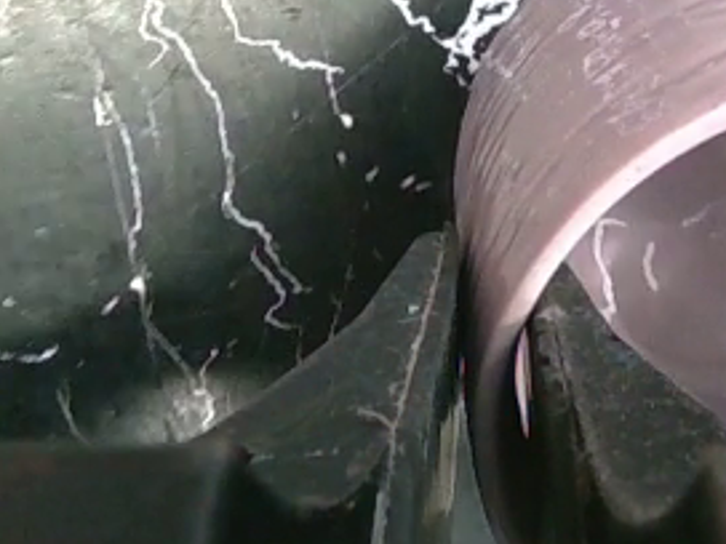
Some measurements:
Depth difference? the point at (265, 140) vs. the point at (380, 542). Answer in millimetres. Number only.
123

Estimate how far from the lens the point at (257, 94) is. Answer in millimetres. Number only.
190

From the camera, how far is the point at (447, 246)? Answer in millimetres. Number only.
145

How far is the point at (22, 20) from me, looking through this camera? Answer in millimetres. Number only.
171

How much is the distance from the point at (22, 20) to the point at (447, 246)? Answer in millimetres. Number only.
80

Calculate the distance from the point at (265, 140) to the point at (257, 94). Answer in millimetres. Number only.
8

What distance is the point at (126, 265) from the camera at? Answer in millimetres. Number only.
184

